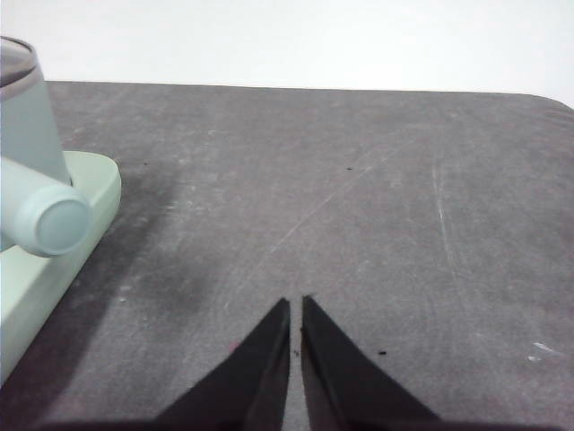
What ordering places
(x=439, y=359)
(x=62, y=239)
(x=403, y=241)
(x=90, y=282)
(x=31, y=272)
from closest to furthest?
(x=62, y=239) → (x=31, y=272) → (x=439, y=359) → (x=90, y=282) → (x=403, y=241)

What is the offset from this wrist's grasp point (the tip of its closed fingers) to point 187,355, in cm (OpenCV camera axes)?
(-6.5, 5.5, 12.1)

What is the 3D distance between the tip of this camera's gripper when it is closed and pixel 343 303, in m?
0.166

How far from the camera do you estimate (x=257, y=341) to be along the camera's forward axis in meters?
0.093

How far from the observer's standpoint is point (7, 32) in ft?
2.097

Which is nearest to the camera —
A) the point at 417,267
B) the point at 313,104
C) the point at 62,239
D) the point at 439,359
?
the point at 62,239

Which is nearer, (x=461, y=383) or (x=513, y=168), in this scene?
(x=461, y=383)

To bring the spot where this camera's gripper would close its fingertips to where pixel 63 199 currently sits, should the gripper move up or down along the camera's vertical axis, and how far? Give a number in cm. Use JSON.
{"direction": "up", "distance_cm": 3.6}

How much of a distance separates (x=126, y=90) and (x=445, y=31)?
1.670 feet

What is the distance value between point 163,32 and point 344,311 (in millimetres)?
561

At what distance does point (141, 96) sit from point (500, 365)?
0.586m

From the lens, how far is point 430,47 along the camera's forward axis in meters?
0.648

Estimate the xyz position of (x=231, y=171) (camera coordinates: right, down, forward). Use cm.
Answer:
(-6.7, -4.5, 43.3)

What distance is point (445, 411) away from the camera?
0.220 m

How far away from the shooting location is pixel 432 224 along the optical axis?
1.198 feet

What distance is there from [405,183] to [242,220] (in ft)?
0.590

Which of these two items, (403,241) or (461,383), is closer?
(461,383)

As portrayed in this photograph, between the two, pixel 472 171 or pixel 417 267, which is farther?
pixel 472 171

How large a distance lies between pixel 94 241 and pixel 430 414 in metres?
0.277

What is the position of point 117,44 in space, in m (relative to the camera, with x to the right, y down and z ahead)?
(-0.282, -0.271, 0.650)

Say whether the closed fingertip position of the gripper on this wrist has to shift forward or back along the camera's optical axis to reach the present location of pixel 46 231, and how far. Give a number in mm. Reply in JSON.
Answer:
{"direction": "forward", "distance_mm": 40}

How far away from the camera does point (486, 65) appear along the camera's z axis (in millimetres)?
661

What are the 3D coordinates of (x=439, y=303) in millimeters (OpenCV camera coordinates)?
(103, 63, 286)

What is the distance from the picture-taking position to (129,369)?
0.770 feet

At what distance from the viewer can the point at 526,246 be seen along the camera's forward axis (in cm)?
34.3

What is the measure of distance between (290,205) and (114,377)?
20.8cm

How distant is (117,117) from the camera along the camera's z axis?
1.796 feet
